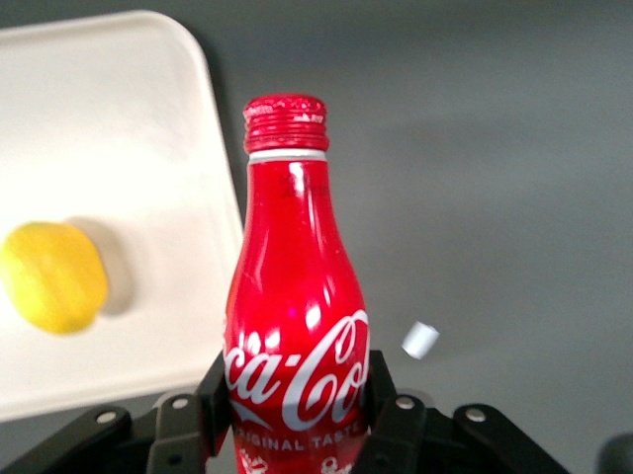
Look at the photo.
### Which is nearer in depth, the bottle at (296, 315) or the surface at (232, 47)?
The bottle at (296, 315)

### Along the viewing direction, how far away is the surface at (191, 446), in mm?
81 millimetres

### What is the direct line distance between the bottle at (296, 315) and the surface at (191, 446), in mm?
42 millimetres

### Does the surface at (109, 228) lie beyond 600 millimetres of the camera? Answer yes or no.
No

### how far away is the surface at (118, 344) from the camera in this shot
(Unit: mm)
301 millimetres

